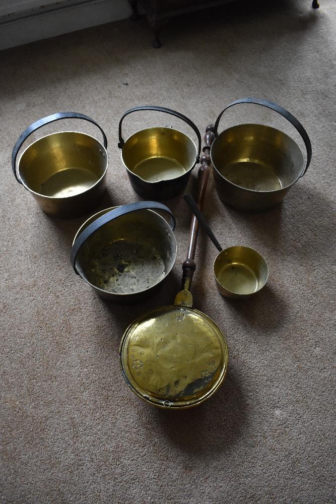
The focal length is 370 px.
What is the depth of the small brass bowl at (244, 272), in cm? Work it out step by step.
Endpoints: (213, 272), (268, 272)
True size ~ 21.0 cm
Size in pixels = 268 - 213 = 55 px
Depth = focal length * true size / size in pixels = 370 * 21.0 / 55 = 141.3 cm
